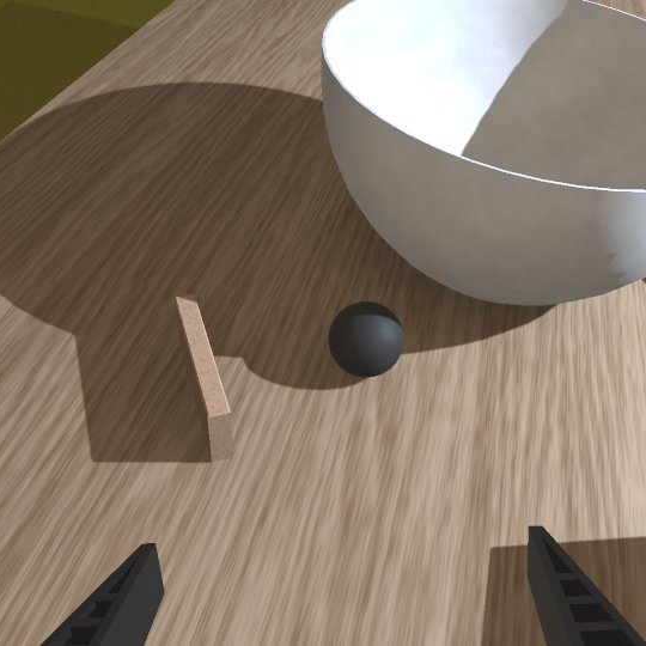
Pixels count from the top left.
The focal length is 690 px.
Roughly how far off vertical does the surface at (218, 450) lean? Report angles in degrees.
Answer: ~0 deg.
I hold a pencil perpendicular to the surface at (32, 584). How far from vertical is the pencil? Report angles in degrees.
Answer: ~0 deg.
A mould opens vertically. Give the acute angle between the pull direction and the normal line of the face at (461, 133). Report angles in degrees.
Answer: ~51 deg.
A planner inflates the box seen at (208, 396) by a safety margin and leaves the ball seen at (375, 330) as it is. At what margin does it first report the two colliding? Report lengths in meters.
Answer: ~0.060 m.
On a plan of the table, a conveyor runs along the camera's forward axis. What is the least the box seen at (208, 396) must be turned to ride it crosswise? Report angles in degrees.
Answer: ~71 deg.
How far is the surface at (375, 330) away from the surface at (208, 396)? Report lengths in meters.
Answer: ~0.087 m.
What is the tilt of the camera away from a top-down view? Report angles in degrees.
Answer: ~45 deg.
